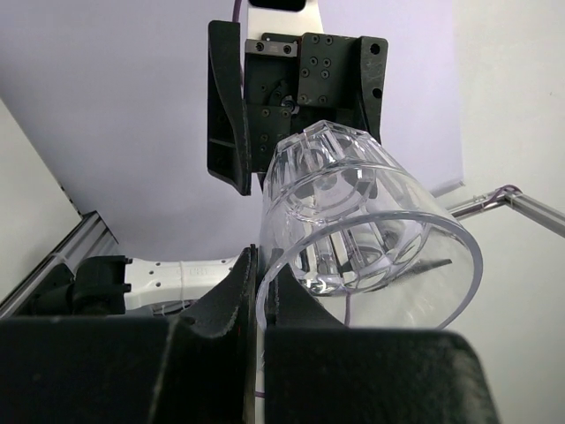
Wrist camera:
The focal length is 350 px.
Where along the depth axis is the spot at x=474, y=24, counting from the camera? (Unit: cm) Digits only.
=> 76
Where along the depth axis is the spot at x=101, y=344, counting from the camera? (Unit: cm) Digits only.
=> 3
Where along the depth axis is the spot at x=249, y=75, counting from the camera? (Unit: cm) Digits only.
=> 26
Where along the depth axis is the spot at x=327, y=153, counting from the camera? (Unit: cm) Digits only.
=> 14
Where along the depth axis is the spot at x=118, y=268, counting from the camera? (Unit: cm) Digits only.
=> 50
